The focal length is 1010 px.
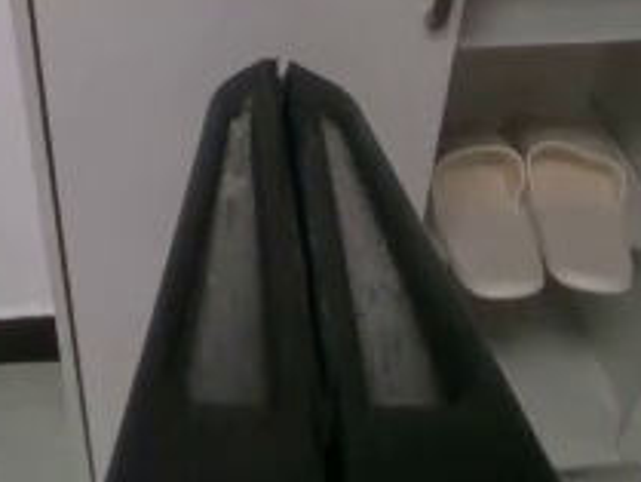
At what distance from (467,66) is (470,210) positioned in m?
0.173

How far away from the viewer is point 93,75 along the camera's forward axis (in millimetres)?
529

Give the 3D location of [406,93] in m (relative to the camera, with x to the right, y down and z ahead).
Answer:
(0.049, -0.086, 0.588)

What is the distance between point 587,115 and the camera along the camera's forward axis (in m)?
0.953

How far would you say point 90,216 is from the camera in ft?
1.975

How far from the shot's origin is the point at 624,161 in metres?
0.897

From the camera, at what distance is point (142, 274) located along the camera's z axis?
647 millimetres

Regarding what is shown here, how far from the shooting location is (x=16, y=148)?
0.894 m

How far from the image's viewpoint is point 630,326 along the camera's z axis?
927mm

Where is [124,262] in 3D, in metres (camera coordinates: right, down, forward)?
(-0.126, 0.013, 0.637)

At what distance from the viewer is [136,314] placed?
67.4 cm

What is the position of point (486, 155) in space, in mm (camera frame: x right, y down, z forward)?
(132, -71, 834)

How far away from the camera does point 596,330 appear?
3.273 feet
